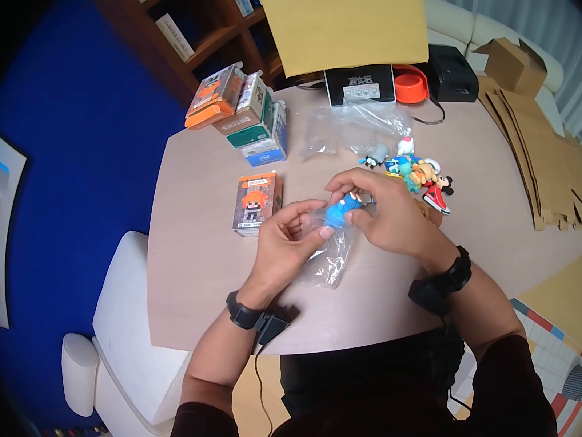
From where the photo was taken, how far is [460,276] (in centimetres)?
21.6

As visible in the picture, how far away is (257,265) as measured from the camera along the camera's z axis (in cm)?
30.8

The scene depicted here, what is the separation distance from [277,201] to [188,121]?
0.710 feet

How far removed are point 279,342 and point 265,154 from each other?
361mm

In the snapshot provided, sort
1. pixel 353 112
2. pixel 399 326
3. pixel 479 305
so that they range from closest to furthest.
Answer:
pixel 479 305
pixel 399 326
pixel 353 112

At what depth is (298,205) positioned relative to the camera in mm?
318

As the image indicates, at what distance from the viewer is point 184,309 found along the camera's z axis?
0.456 metres

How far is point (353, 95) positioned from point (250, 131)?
9.35 inches

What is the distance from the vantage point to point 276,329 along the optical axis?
1.006 ft

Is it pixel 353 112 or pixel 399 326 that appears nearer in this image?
pixel 399 326

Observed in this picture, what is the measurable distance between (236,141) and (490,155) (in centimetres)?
54.8

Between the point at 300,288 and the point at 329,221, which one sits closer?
the point at 329,221

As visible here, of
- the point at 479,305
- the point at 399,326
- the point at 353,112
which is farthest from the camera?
the point at 353,112

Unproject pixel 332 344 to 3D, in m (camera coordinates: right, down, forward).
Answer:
(0.064, 0.206, 0.319)

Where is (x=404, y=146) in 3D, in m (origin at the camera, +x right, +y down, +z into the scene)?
(0.208, -0.137, 0.365)

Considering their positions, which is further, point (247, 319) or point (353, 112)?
point (353, 112)

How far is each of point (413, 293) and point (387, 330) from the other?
104 millimetres

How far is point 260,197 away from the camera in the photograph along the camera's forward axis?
1.339 ft

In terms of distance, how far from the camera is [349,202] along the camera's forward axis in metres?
0.284

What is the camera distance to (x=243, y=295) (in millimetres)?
306

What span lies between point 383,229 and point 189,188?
55.9cm

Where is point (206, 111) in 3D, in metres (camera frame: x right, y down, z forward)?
(-0.135, -0.166, 0.303)

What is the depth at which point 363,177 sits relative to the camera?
0.244 meters
